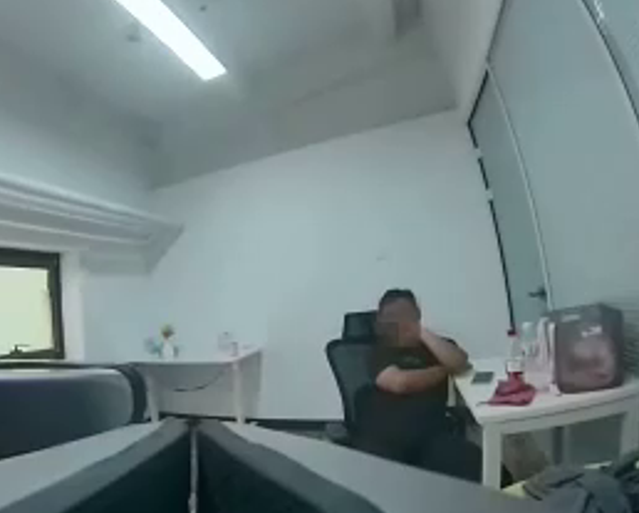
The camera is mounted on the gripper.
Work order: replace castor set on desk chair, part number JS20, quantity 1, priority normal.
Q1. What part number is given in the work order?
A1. The part number is JS20.

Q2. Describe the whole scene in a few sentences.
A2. A person in dark clothes sits in an office chair beside a white table, with one hand raised to their face. The table holds bottles, a red cloth-like item and a large dark box or bag, and another white table stands against the far wall. The room has pale walls, a bright ceiling light and a window on the left, with grey partitions in the foreground.

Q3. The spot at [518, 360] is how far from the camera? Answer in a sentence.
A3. The camera is separated from the spot at [518, 360] by 1.33m.

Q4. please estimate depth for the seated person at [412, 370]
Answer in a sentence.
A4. The seated person at [412, 370] lies at roughly 1.77m from the camera.

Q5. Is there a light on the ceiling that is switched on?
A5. Yes, a long ceiling light is on.

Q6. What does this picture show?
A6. It shows an office-like room with white walls where someone is sitting next to a white table.

